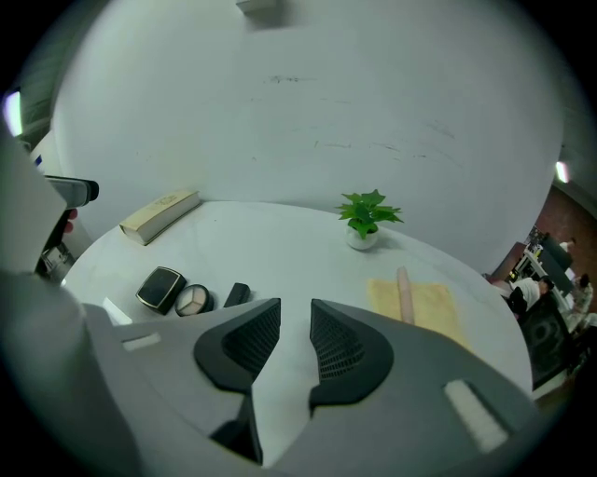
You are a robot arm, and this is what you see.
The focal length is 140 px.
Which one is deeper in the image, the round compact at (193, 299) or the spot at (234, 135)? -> The spot at (234, 135).
